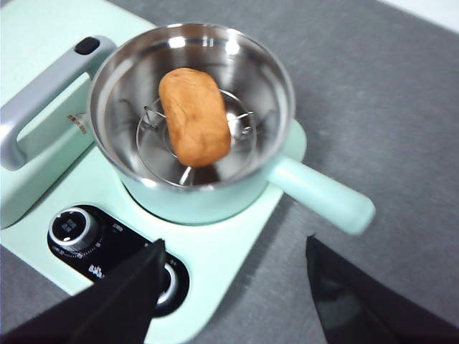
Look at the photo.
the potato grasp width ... 4.8 centimeters.
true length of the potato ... 8.4 centimeters.
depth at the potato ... 24.5 centimeters.
